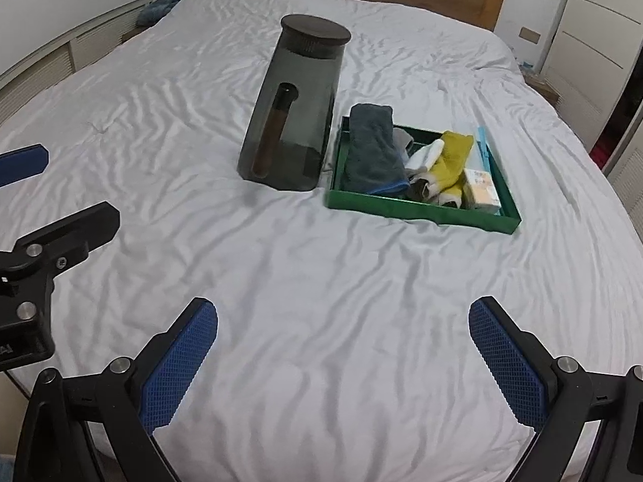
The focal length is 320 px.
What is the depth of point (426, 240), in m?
0.42
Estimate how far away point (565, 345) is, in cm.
31.8
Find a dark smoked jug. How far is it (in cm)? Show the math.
Pixel: (303, 138)
Opposite edges: (258, 93), (332, 112)
Span in the image = sqrt((332 - 258)**2 + (112 - 93)**2) = 76 px
Real span ~ 10.2 cm
Depth = focal length * real span / span in the image = 320 * 10.2 / 76 = 42.9 cm
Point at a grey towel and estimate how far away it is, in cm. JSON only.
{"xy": [375, 170], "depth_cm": 44.0}
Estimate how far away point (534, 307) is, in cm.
35.9
